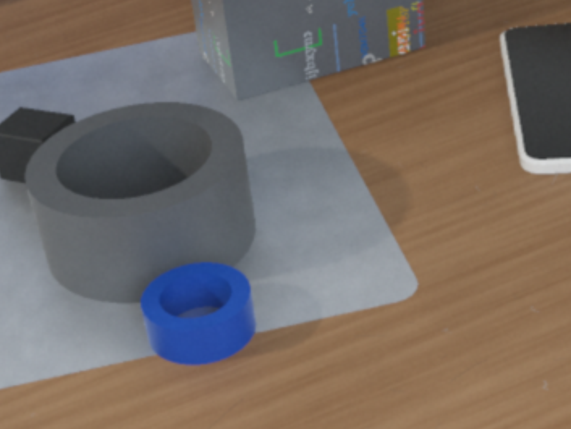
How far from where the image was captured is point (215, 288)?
21.43 inches

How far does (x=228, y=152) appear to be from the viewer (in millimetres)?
570

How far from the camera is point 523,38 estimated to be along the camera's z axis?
0.721 meters

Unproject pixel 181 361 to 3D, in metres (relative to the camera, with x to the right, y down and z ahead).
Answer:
(-0.044, 0.063, 0.519)

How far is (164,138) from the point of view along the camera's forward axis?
0.615m

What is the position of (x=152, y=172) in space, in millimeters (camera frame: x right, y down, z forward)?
(-69, -22, 628)

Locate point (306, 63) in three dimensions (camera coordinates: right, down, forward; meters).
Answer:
(0.012, -0.088, 0.719)

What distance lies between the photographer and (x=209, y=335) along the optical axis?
0.511m

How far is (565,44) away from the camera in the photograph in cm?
70.8

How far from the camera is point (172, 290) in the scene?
1.773 ft

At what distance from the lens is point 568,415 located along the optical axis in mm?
472

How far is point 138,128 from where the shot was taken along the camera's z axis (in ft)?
2.012
